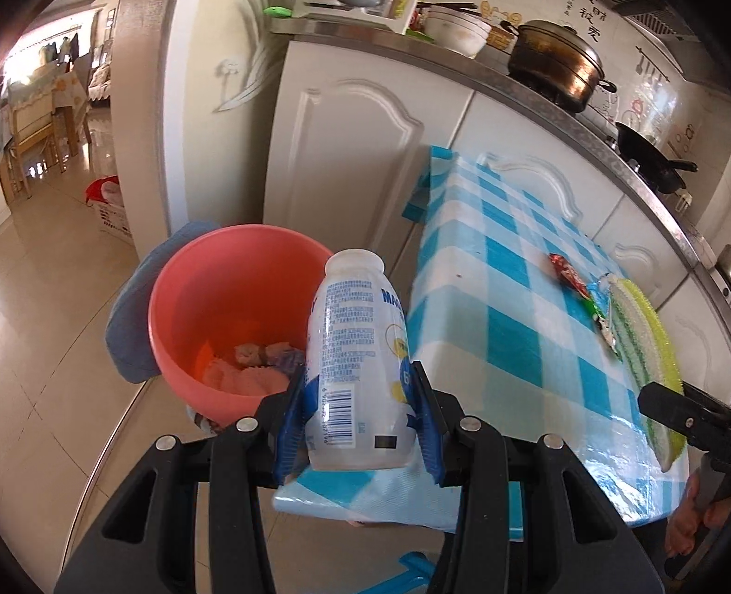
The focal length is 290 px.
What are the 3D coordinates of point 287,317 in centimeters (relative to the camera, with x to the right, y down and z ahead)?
(-11.6, 3.0, 41.3)

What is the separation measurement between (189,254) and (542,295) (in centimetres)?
37.5

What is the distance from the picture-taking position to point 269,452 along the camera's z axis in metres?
0.070

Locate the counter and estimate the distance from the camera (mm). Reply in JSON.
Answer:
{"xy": [526, 101], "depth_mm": 370}

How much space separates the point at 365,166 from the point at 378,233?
17.6 cm

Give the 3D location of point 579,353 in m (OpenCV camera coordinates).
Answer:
(0.205, 0.053, 0.213)

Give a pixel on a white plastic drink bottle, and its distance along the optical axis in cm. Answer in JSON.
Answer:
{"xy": [350, 330], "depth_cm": 10.1}

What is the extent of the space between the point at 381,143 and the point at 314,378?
57.1cm

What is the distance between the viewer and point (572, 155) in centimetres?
41.7

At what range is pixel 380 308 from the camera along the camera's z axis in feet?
0.360

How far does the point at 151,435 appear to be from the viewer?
19.70 inches

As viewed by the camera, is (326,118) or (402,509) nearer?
(402,509)

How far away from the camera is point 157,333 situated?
0.622 feet

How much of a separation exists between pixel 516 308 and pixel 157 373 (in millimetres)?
402

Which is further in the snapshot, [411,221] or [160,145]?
[411,221]

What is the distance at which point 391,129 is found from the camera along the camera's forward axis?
1.683 feet

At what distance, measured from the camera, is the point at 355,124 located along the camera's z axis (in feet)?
1.725

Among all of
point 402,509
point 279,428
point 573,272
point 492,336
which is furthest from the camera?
point 573,272

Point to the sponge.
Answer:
(642,330)

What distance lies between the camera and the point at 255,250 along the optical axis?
329 millimetres

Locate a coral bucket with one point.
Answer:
(178, 362)
